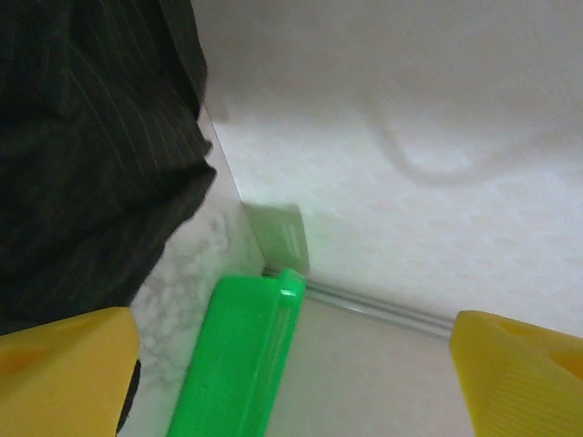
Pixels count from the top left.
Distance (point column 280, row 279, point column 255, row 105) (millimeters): 242
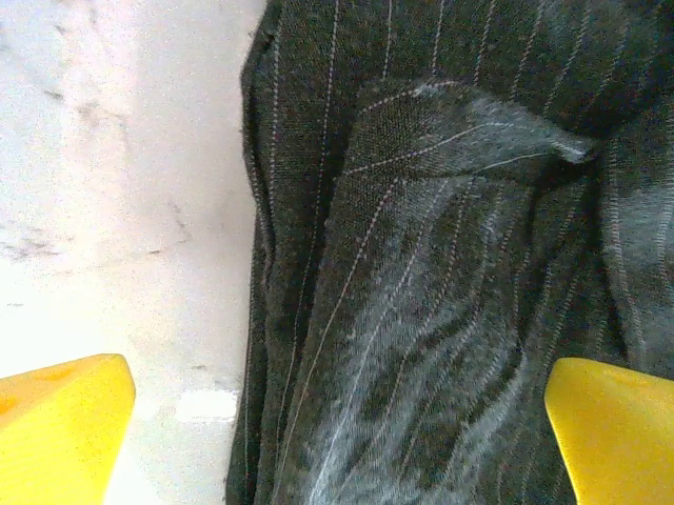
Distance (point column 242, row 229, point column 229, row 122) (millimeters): 30
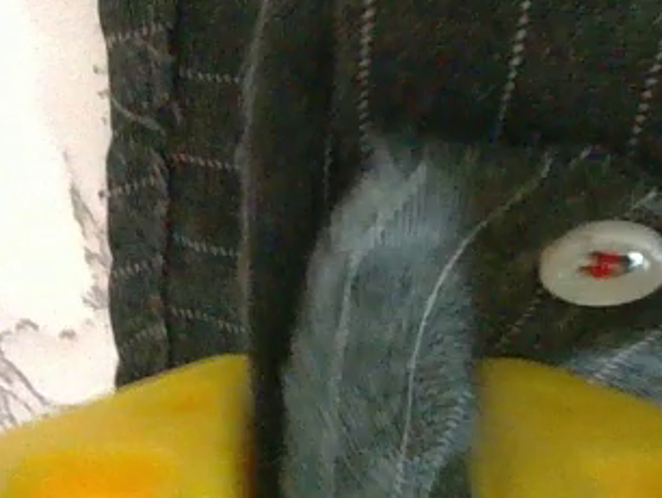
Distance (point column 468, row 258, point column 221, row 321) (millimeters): 41
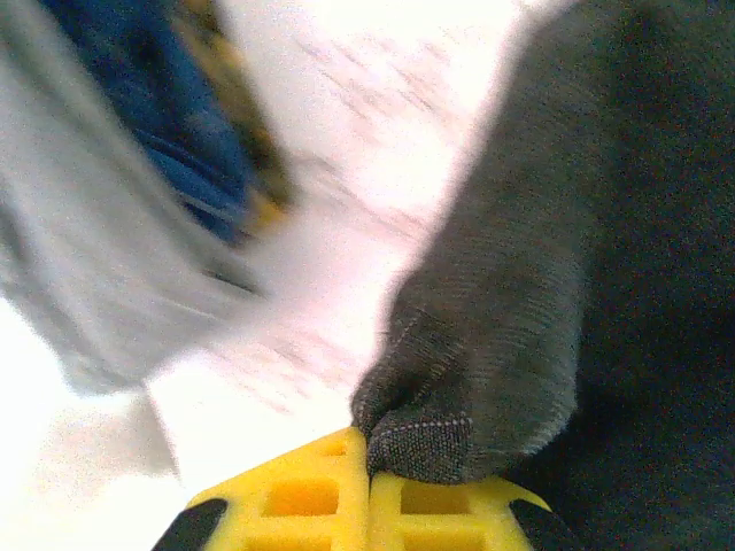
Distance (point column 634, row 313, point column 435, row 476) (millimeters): 97
